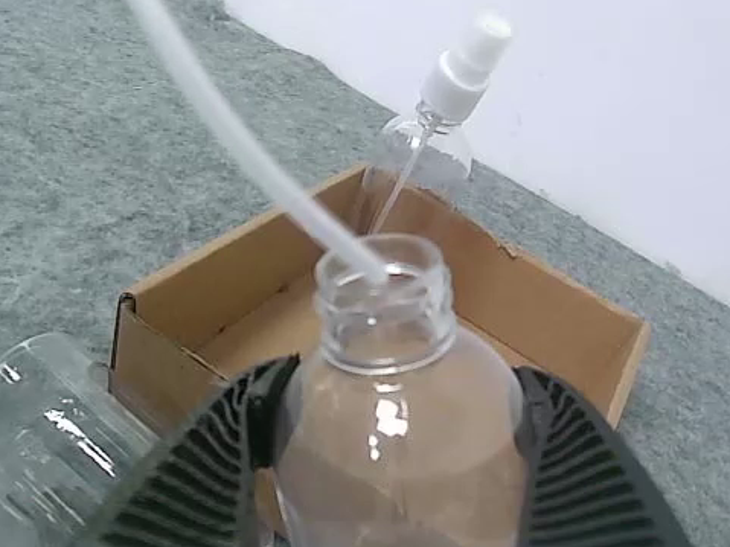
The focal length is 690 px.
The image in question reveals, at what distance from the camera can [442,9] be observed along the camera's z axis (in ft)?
1.45

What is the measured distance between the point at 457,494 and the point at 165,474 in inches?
1.71

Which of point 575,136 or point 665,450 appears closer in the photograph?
point 665,450

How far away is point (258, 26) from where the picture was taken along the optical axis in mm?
519

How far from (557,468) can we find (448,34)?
1.294 feet

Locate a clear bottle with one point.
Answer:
(383, 438)

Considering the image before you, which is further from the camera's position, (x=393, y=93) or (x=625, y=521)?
(x=393, y=93)

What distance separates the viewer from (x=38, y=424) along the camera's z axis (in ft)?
0.78

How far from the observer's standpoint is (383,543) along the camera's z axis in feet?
0.36

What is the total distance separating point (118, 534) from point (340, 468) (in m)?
0.04

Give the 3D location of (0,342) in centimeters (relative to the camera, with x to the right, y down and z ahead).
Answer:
(-13.1, 2.4, 25.8)

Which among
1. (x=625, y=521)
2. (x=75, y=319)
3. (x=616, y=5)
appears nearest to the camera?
(x=625, y=521)

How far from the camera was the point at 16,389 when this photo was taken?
24.4 cm

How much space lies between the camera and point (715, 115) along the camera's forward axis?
376mm

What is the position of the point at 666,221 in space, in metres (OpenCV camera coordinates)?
(0.183, -0.031, 0.411)

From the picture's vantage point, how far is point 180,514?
3.62 inches

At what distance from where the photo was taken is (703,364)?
0.34 m

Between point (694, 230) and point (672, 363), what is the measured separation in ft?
0.36
